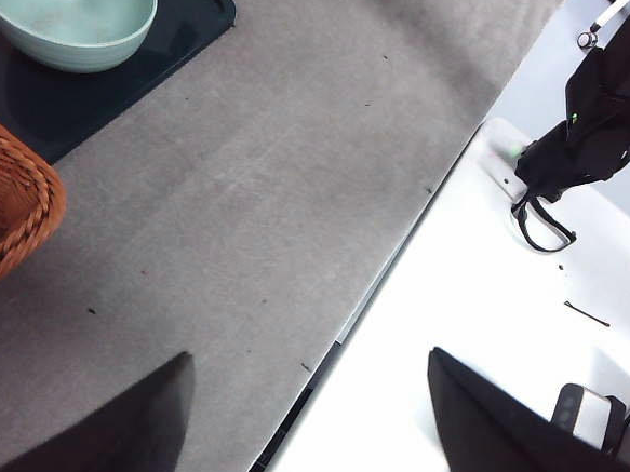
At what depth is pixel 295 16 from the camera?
0.517m

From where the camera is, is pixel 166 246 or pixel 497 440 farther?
pixel 166 246

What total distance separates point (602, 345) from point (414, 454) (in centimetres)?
23.9

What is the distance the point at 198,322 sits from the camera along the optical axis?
0.359 metres

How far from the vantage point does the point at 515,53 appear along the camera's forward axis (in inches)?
24.73

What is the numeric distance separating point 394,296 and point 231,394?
0.161m

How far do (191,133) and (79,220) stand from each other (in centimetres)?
11.8

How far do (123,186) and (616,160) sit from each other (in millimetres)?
415

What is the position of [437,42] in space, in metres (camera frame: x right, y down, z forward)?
(0.143, -0.226, 0.582)

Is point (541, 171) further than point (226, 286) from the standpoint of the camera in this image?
Yes

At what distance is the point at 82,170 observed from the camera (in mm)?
373

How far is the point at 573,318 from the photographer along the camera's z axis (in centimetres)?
48.2

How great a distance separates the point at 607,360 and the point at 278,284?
33.4cm

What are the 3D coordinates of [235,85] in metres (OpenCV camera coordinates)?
(-0.074, -0.138, 0.455)

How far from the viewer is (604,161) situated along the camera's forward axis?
438mm

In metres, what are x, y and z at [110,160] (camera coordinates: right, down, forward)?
(-0.159, -0.059, 0.384)

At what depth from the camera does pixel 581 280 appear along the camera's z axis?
0.505 metres

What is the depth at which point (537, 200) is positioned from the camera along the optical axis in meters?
0.521

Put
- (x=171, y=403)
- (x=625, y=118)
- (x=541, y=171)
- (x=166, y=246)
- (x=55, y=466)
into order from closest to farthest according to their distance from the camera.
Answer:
(x=55, y=466), (x=171, y=403), (x=166, y=246), (x=625, y=118), (x=541, y=171)

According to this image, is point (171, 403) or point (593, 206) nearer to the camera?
point (171, 403)

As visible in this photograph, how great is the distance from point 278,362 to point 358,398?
68 mm

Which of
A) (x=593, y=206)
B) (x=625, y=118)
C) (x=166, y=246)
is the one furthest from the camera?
(x=593, y=206)

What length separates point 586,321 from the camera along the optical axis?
0.486 metres
